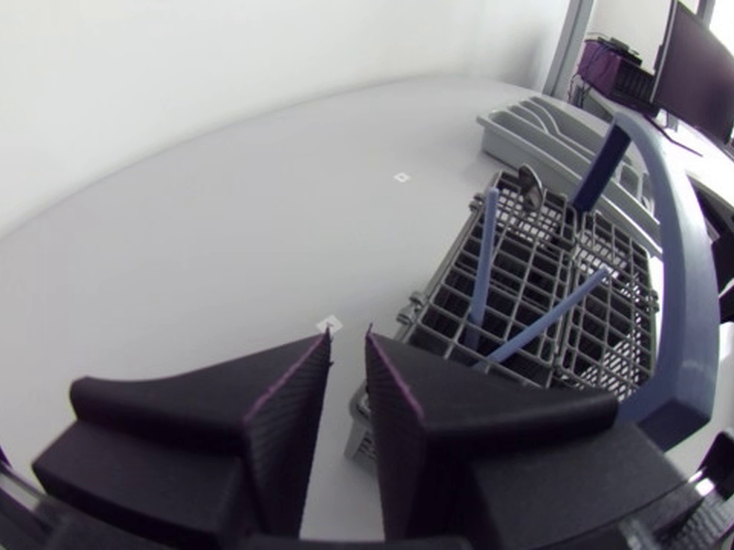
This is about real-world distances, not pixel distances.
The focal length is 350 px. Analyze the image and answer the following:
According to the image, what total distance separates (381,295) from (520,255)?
5.67 inches

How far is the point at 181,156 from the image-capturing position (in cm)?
41.9

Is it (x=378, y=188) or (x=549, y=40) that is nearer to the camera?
(x=378, y=188)

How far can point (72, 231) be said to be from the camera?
309 millimetres

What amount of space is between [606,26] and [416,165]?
213.0cm

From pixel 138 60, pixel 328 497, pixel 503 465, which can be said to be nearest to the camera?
pixel 503 465

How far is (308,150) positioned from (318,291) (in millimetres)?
239

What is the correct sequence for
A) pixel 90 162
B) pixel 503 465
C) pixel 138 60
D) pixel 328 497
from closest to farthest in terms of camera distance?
pixel 503 465, pixel 328 497, pixel 138 60, pixel 90 162

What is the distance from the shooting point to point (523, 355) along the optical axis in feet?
0.463

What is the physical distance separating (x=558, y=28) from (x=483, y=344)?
168.5 centimetres

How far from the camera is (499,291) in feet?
0.544

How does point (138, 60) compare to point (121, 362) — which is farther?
point (138, 60)

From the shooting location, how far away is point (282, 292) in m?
0.300

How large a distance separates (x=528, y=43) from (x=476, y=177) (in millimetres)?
1027

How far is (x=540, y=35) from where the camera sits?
102.4 cm

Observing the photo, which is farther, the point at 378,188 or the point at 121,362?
the point at 378,188

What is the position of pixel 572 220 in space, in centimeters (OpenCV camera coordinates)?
(14.9, -3.6, 21.7)

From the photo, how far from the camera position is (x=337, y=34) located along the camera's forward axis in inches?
20.13

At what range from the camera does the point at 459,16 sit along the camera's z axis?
676mm

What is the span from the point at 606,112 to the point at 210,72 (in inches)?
52.56

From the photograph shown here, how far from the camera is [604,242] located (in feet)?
0.683

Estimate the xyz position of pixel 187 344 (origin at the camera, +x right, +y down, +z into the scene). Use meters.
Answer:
(-0.147, 0.060, 0.255)

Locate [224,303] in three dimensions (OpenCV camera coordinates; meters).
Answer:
(-0.125, 0.026, 0.286)
